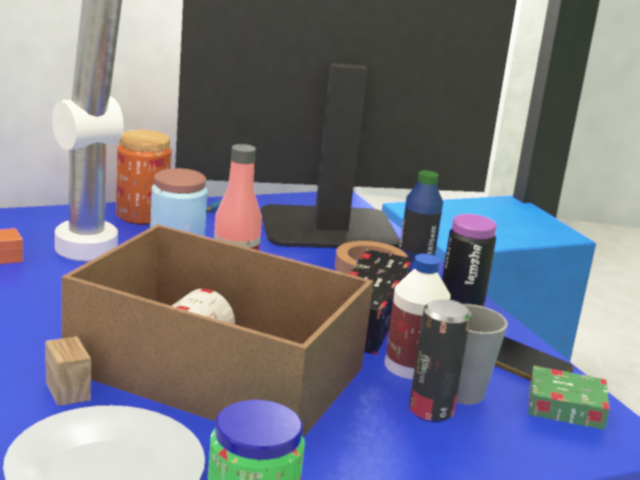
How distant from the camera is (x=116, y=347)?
1.104m

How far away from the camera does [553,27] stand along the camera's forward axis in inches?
97.64

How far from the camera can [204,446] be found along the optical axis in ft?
3.395

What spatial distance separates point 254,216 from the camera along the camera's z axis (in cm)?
126.2

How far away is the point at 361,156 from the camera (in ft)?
5.268

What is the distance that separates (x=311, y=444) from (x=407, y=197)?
57.7 cm

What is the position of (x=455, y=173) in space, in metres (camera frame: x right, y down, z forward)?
(0.226, -0.111, 1.642)

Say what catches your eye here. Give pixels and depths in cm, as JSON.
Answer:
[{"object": "jar", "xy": [469, 258], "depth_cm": 135.0}]

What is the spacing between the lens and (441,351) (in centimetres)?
108.4

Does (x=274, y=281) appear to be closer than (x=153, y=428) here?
No

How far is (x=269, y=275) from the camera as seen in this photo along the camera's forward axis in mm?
1226

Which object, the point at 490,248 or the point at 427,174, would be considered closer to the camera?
the point at 490,248

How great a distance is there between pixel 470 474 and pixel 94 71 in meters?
0.726

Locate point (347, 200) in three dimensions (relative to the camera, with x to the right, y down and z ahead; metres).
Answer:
(0.045, -0.064, 1.603)

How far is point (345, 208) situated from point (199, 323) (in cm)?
60.3

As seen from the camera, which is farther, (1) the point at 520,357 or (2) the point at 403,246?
(2) the point at 403,246

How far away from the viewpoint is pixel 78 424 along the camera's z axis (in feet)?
3.365

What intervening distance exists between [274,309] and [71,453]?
1.106 feet
